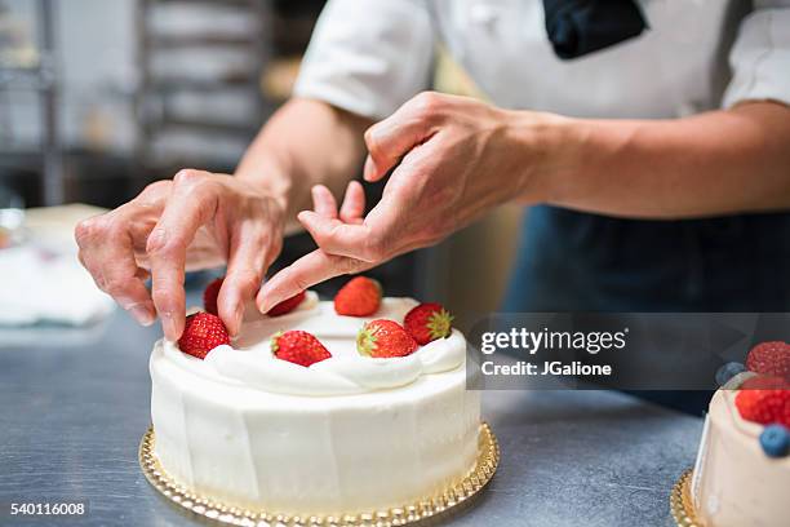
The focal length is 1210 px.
Depth to the red strawberry @ x=385, y=340, please. Report lengths in inches. Number only.
Answer: 25.9
Along its longest axis, how long is the red strawberry @ x=385, y=340 in inches? Number only.
Answer: 1.3
